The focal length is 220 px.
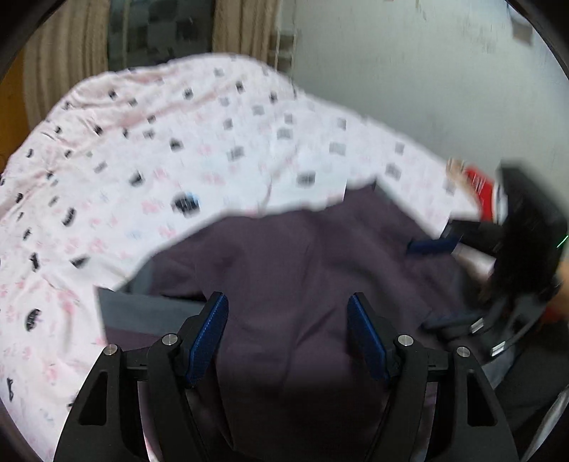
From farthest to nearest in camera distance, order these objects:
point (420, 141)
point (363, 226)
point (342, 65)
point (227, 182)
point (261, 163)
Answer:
point (342, 65) > point (420, 141) > point (261, 163) > point (227, 182) > point (363, 226)

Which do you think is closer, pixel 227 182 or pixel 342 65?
pixel 227 182

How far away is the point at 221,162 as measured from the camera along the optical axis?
0.999 ft

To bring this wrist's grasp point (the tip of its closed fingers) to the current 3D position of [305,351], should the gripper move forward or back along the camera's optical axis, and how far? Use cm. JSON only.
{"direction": "back", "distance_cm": 2.2}

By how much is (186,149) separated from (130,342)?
0.335m

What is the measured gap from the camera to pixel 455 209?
0.919ft

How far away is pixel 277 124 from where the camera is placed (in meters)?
0.443

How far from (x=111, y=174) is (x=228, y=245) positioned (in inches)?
12.53

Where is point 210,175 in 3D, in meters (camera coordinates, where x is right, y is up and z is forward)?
(-0.102, 0.089, 0.279)

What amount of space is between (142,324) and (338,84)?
179.9cm

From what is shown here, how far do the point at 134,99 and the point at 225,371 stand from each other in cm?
71.9

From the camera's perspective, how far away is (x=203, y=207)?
23.5cm

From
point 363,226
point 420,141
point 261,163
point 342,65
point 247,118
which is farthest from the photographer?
point 342,65

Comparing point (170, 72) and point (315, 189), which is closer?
point (315, 189)

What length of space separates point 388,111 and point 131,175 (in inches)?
56.92

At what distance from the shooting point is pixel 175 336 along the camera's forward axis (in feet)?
0.232

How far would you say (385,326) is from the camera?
0.265ft

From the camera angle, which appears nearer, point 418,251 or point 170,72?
point 418,251

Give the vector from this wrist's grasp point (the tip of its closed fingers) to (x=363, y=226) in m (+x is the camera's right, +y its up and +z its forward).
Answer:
(0.065, 0.045, 0.039)

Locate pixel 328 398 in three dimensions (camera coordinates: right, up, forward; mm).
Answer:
(23, -83, 91)

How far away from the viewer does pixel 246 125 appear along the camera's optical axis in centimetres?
42.4

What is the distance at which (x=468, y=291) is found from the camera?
15.5 centimetres

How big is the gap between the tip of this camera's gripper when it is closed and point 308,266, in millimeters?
24

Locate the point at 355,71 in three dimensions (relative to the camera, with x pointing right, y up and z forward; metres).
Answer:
(0.495, 1.192, 1.138)

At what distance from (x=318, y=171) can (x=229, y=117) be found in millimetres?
307

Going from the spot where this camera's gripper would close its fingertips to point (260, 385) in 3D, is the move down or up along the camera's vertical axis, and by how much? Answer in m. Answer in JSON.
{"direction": "down", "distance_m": 0.040}

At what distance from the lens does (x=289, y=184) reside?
0.277 meters
